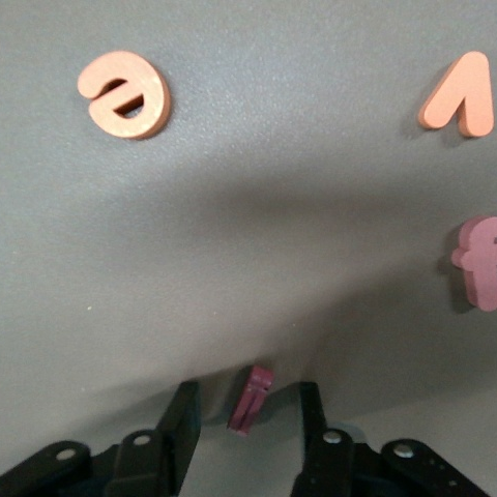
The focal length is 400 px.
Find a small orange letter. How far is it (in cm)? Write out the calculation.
Position in the image: (121, 83)
Edges: (103, 55), (149, 135)
Size in the image = sqrt((149 - 103)**2 + (135 - 55)**2) = 92 px
Real size ~ 2.7 cm
Depth = focal length * real size / size in the image = 400 * 2.7 / 92 = 11.7 cm
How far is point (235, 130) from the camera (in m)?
0.13
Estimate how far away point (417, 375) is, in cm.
15.3
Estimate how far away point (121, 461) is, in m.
0.10
